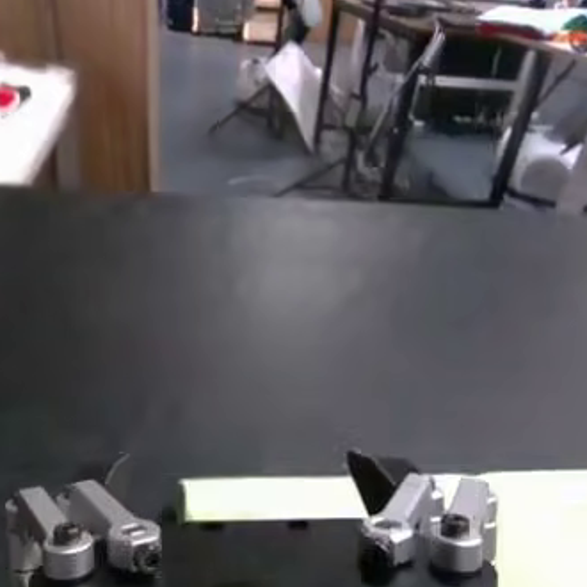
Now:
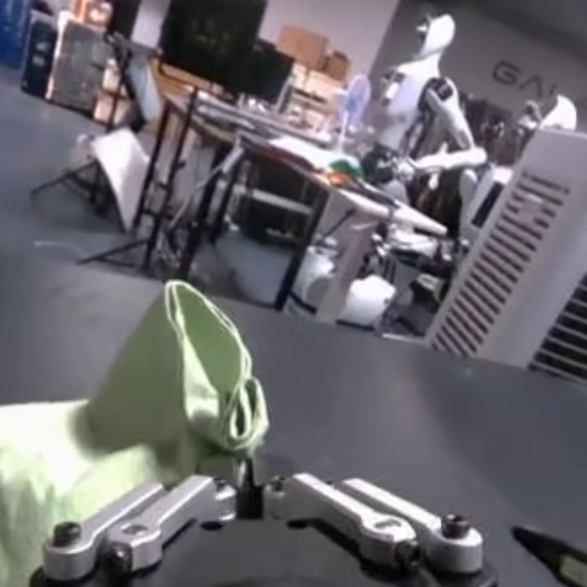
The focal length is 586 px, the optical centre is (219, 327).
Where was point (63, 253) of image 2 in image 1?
[256, 187]
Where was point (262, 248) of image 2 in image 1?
[453, 140]
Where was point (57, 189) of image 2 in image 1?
[233, 122]
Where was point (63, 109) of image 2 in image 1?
[210, 38]
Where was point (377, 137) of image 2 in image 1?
out of view
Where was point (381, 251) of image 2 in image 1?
out of view
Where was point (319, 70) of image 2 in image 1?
out of view
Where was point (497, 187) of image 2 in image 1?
out of view
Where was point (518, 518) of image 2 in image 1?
out of view
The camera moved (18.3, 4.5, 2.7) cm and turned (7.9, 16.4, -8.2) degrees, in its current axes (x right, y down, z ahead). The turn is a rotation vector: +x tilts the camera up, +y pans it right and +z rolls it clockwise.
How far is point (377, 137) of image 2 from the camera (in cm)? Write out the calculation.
Same point in image 1: out of view, so can't triangulate
Estimated depth ≈ 286.1 cm
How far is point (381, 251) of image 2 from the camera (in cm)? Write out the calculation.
Same point in image 1: out of view, so can't triangulate
Estimated depth ≈ 215.9 cm
